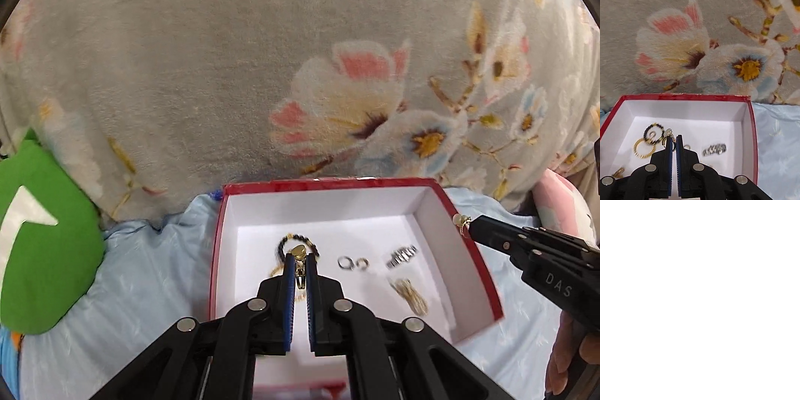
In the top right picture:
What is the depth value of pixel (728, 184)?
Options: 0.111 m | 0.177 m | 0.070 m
0.070 m

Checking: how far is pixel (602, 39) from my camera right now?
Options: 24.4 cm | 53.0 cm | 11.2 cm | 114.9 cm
24.4 cm

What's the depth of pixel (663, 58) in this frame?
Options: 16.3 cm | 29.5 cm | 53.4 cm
29.5 cm

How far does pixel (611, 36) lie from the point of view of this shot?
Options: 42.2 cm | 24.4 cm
24.4 cm

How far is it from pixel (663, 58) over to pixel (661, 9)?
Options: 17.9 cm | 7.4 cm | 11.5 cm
11.5 cm

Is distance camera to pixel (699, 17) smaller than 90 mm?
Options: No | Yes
No

